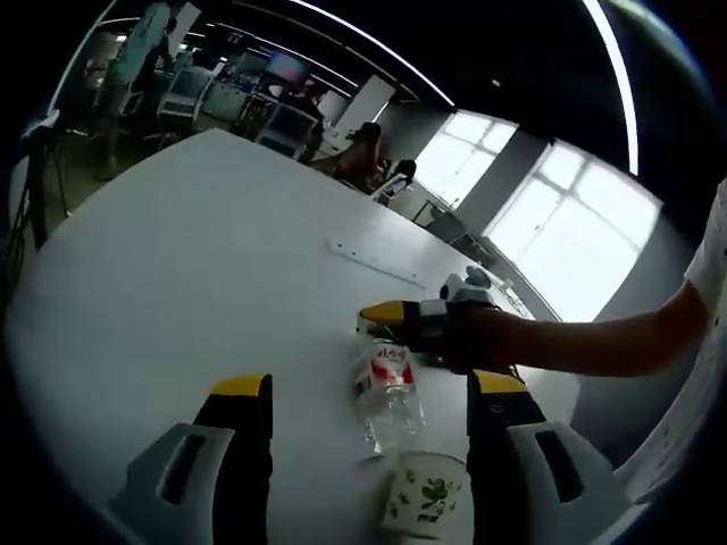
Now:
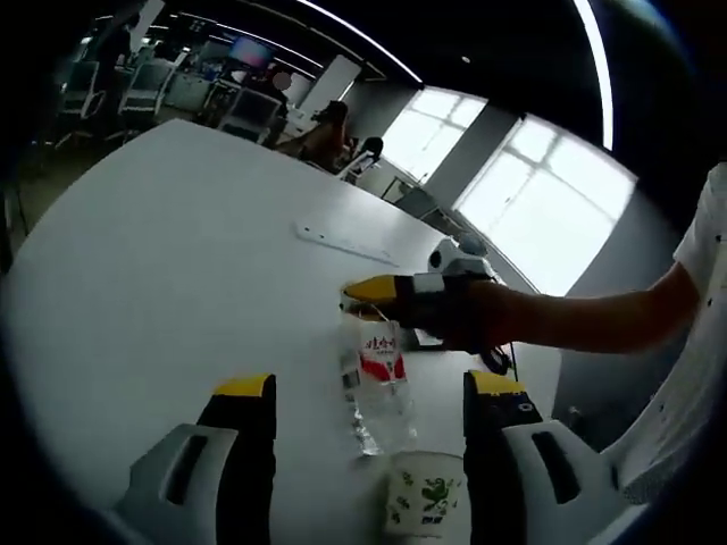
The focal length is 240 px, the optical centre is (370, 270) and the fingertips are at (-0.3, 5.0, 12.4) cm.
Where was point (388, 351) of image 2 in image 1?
[397, 360]
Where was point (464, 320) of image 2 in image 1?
[468, 343]
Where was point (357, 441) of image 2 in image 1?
[367, 442]
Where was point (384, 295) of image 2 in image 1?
[394, 317]
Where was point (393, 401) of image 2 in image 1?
[401, 405]
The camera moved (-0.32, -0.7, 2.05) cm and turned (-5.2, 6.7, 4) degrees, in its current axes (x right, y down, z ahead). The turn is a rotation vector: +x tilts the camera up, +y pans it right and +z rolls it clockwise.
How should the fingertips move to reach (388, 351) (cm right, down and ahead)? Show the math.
Match in image 1: (397, 360)
Lens distortion: too large to triangulate
Depth: about 21.1 cm
Right of the camera: about 1.7 cm
Down from the camera: about 7.4 cm
Offset = (right, down, depth) - fingertips = (1.7, 7.4, 21.1) - (-0.3, 5.0, 12.4) = (2.0, 2.4, 8.7) cm
Between the fingers? no
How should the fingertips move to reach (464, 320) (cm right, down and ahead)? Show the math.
Match in image 1: (468, 343)
Lens distortion: too large to triangulate
Depth: about 25.4 cm
Right of the camera: about 10.7 cm
Down from the camera: about 5.7 cm
Offset = (right, down, depth) - fingertips = (10.7, 5.7, 25.4) - (-0.3, 5.0, 12.4) = (11.0, 0.7, 13.0) cm
Between the fingers? no
